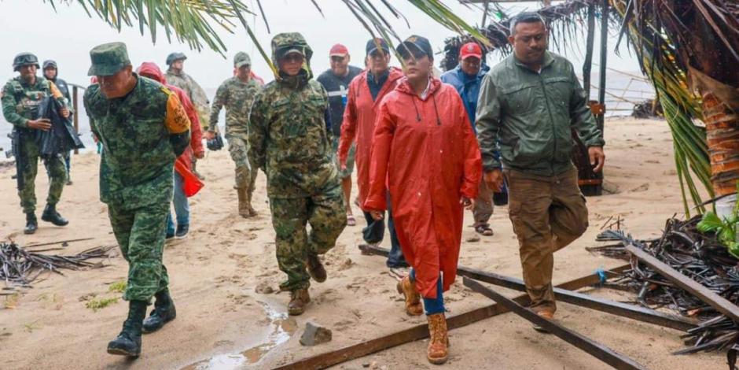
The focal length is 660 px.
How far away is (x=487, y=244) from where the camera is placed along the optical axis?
6066 mm

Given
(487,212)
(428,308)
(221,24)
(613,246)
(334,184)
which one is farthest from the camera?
(487,212)

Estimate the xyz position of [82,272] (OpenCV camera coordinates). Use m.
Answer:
(-2.52, 0.77, 5.78)

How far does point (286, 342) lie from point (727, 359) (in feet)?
7.56

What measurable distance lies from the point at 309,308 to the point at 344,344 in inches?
35.9

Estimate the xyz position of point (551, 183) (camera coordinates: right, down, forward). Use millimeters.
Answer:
(1071, -7, 3861)

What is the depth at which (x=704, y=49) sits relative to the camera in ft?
13.1

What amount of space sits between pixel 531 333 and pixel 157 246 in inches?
88.9

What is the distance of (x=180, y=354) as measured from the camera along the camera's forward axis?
375 cm

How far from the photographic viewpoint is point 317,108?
4.45m

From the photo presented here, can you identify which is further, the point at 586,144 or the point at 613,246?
the point at 613,246

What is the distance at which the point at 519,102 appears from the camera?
12.5ft

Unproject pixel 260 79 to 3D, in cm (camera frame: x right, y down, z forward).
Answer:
(-145, -141, 875)

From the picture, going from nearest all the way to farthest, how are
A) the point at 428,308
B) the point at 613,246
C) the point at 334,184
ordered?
the point at 428,308 → the point at 334,184 → the point at 613,246

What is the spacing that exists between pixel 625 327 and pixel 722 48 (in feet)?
5.76

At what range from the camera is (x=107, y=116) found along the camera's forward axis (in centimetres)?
390

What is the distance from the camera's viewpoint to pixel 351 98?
5.45m

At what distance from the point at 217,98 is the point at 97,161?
25.9 feet

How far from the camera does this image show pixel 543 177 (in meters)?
3.84

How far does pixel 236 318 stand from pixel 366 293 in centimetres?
97

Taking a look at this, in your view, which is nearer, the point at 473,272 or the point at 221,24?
the point at 221,24

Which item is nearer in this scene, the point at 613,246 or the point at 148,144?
the point at 148,144

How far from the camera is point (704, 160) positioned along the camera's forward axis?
436 centimetres
